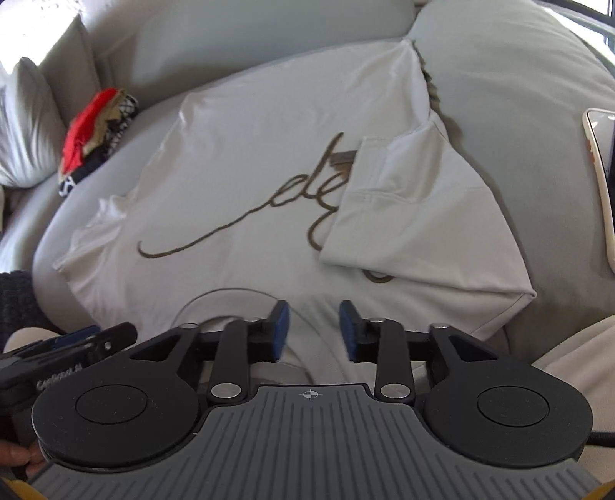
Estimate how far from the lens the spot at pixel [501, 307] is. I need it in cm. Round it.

17 centimeters

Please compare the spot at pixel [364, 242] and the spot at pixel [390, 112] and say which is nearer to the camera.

the spot at pixel [364, 242]

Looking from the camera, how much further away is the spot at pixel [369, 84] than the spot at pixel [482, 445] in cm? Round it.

37 centimeters

